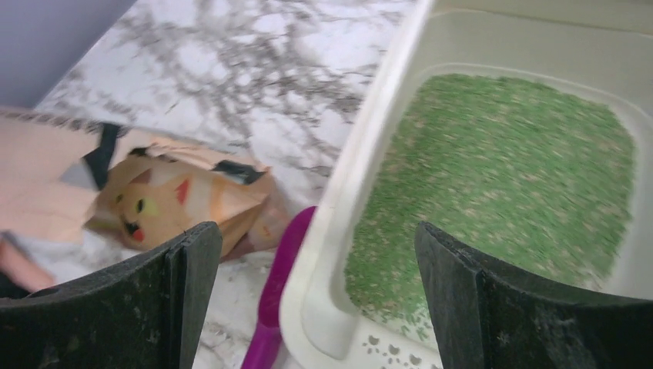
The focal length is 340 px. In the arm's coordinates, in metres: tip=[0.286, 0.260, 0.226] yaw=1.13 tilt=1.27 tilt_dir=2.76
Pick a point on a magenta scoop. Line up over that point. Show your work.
Magenta scoop: pixel (266, 340)
Where the gripper would land: (364, 281)
Error right in the image ≈ -0.089 m
Error up in the image ≈ -0.053 m
Image right, in the arm's axes = (cos(yaw), sin(yaw)) = (cos(1.13), sin(1.13)) = (0.427, 0.904)
Image up, in the arm's axes = (-sin(yaw), cos(yaw)) = (-0.904, 0.427)
Move = error right × image right + error up × image up = -0.089 × (0.427, 0.904) + (-0.053) × (-0.904, 0.427) = (0.010, -0.103) m
New position = tip + move = (0.286, 0.260) + (0.010, -0.103) = (0.296, 0.157) m
Length of the move = √(0.010² + (-0.103)²) = 0.103 m
Already lined up (within 0.02 m)? 0.103 ≥ 0.02, so no
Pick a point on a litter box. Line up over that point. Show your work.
Litter box: pixel (572, 45)
Where the gripper would land: (364, 281)
Error right in the image ≈ 0.216 m
Error up in the image ≈ 0.204 m
Image right, in the arm's axes = (cos(yaw), sin(yaw)) = (cos(1.13), sin(1.13)) = (0.427, 0.904)
Image up, in the arm's axes = (-sin(yaw), cos(yaw)) = (-0.904, 0.427)
Move = error right × image right + error up × image up = 0.216 × (0.427, 0.904) + 0.204 × (-0.904, 0.427) = (-0.092, 0.282) m
New position = tip + move = (0.286, 0.260) + (-0.092, 0.282) = (0.194, 0.542) m
Length of the move = √((-0.092)² + 0.282²) = 0.297 m
Already lined up (within 0.02 m)? 0.297 ≥ 0.02, so no
